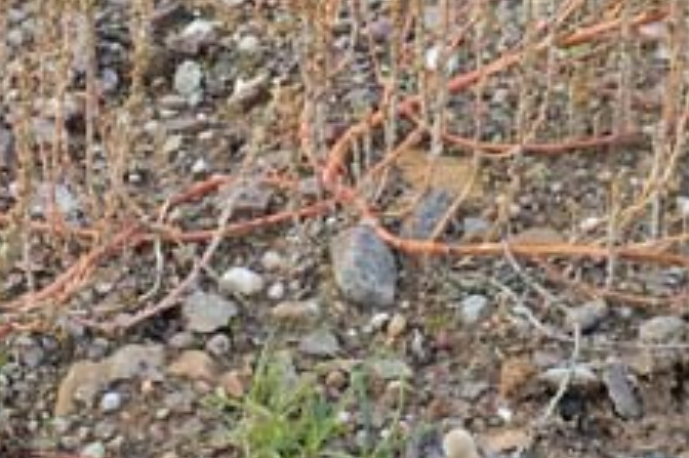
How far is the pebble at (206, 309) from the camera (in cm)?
346.7
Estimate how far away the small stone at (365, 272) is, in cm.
349.6
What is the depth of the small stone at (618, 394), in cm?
332.0
